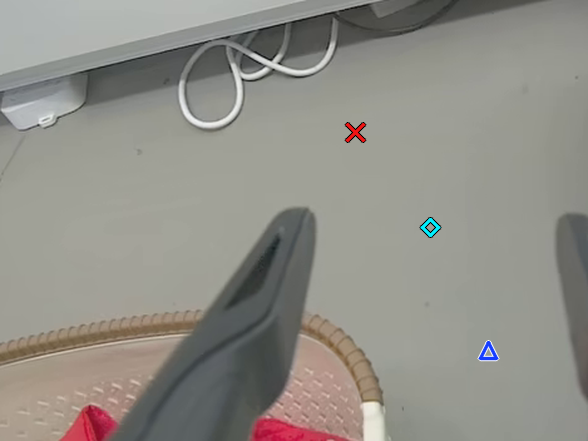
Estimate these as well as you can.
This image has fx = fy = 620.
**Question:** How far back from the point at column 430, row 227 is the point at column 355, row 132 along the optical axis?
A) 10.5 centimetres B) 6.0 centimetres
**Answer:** A)

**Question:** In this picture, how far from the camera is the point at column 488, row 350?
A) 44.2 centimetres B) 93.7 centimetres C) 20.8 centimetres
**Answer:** A)

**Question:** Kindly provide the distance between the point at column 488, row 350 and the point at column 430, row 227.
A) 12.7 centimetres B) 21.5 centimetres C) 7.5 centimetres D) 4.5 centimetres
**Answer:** A)

